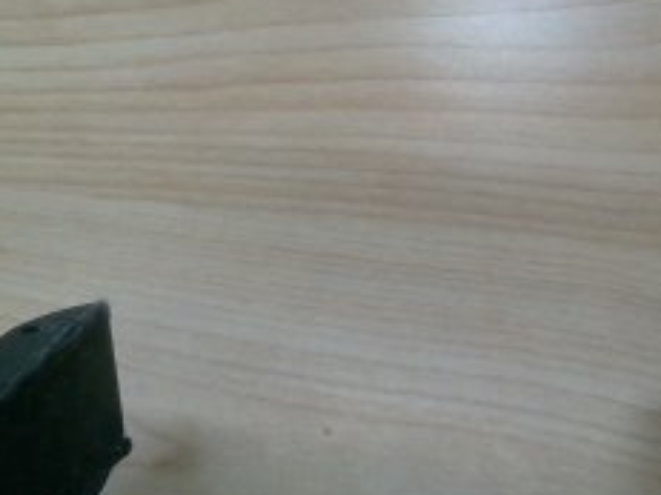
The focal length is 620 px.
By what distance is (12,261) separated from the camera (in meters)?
0.127

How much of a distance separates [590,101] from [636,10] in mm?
35

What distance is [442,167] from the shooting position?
0.431 feet

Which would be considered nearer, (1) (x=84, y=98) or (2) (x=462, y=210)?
(2) (x=462, y=210)

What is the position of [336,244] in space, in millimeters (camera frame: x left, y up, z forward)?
(-1, 0, 124)

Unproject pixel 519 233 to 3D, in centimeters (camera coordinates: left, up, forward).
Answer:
(-3.8, 0.3, 12.1)

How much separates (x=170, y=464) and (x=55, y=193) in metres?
0.065

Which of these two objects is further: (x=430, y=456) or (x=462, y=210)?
(x=462, y=210)

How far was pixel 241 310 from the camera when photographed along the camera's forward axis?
0.387ft

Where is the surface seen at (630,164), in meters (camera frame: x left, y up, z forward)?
(-0.063, 0.017, 0.128)

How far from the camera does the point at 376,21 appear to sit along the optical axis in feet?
0.516

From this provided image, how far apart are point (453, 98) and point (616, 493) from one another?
0.089 m

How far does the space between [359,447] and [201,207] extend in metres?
0.059

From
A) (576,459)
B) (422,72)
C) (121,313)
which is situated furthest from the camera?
(422,72)

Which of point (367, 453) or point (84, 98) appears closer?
point (367, 453)

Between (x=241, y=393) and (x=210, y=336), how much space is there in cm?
1.3

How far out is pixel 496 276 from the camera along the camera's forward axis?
117 mm

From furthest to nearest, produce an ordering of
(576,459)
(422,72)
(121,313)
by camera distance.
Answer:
(422,72), (121,313), (576,459)

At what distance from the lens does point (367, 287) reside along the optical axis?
11.8cm

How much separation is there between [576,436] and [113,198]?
0.334ft

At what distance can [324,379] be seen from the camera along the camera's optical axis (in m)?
0.109

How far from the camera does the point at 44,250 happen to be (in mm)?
128

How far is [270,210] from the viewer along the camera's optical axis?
0.425 feet
